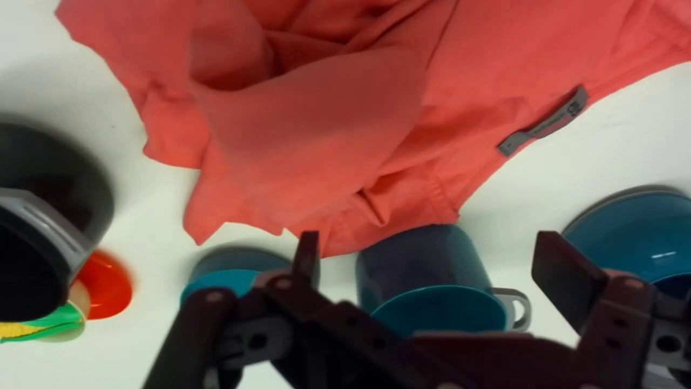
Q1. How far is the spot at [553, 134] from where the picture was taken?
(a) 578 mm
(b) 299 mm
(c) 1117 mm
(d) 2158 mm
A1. b

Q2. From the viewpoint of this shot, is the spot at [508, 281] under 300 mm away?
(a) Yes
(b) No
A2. b

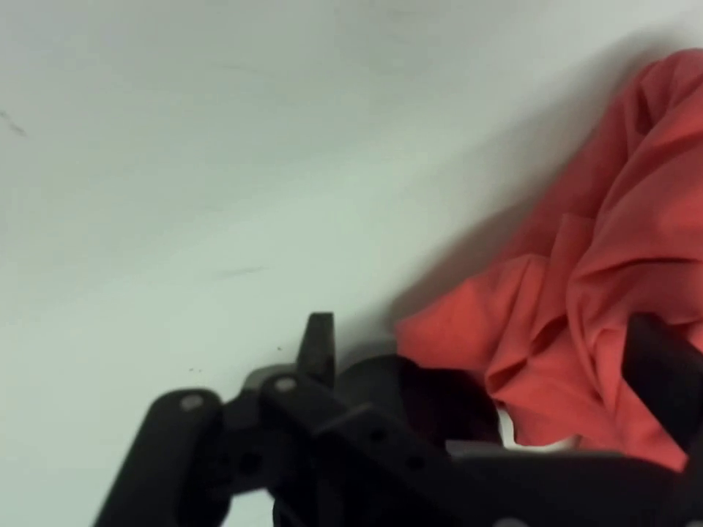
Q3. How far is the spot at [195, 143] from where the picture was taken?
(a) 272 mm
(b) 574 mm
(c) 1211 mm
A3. a

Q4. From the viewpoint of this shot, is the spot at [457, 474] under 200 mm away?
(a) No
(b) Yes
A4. b

